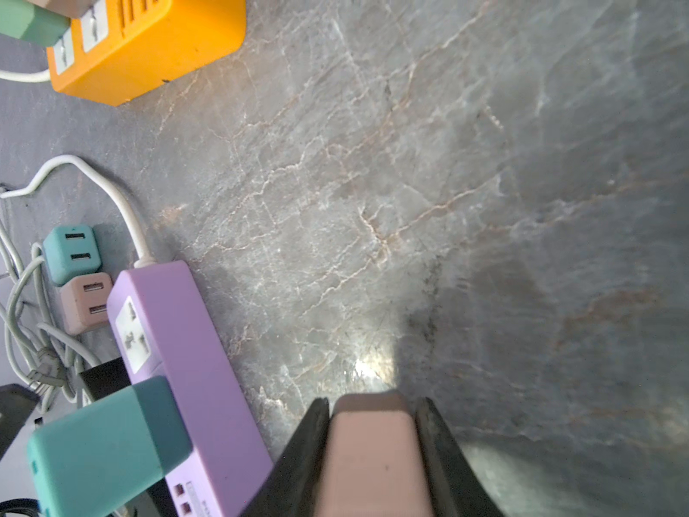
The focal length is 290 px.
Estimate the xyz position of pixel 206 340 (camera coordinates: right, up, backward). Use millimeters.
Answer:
(-79, -44, -179)

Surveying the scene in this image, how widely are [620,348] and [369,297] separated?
76 mm

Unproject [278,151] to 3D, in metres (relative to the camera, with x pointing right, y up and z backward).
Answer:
(-0.029, 0.045, -0.133)

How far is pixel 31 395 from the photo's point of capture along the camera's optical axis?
176 mm

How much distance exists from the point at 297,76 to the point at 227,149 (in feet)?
0.185

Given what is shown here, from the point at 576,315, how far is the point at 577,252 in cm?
1.6

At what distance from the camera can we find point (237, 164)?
0.152 m

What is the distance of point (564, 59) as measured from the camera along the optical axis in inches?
2.67

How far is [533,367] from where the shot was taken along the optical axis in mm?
82

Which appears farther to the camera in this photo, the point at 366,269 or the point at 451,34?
the point at 366,269

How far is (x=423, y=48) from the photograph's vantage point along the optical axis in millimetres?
89

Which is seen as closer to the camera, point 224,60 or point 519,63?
point 519,63

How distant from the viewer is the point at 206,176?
6.65 inches

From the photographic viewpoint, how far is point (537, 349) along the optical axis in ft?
0.266

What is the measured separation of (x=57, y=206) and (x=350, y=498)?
0.434m

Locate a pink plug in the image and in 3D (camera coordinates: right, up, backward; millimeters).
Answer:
(373, 451), at (8, -45, -74)

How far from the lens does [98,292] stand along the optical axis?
0.880 feet

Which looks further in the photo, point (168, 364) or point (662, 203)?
point (168, 364)
